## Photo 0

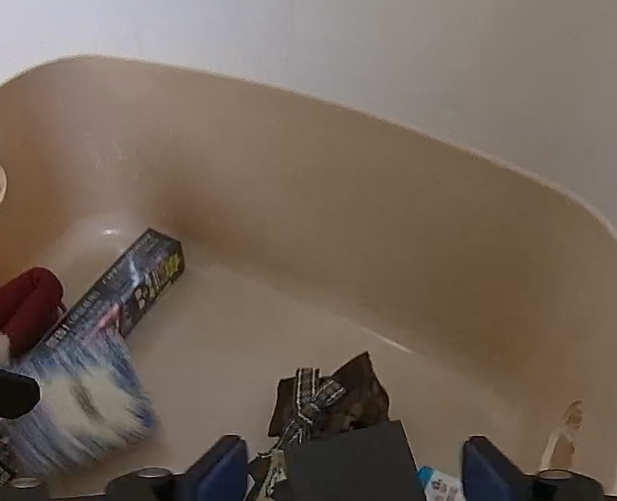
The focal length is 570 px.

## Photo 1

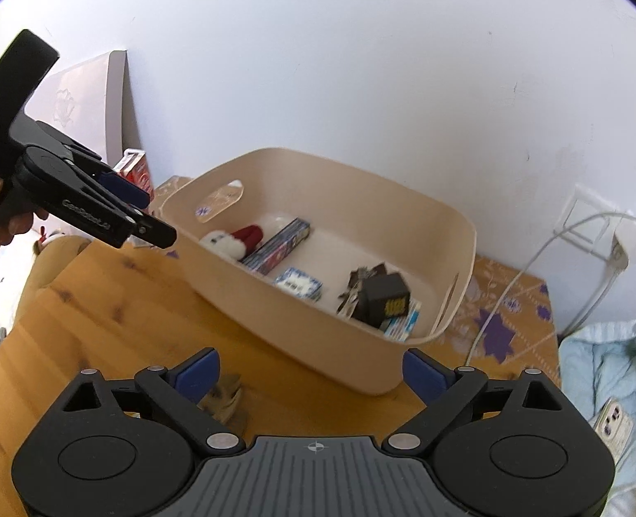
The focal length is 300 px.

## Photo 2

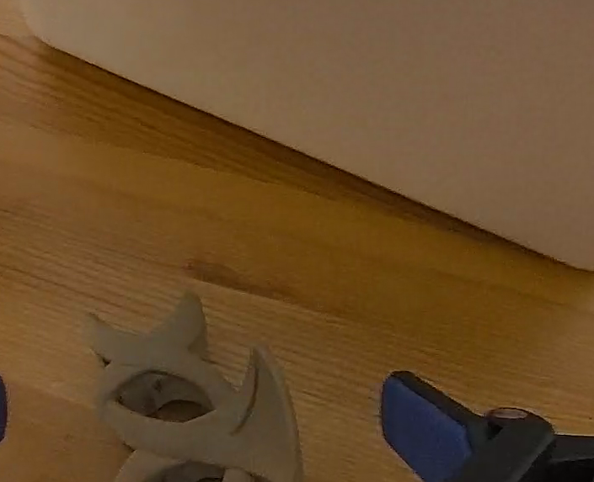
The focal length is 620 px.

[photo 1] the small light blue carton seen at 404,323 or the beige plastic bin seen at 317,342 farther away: small light blue carton
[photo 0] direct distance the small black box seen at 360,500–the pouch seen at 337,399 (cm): 6.7
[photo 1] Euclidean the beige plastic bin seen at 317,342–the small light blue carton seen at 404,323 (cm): 9.3
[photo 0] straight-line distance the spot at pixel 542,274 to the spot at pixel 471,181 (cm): 4.7
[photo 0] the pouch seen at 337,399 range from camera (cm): 22.1
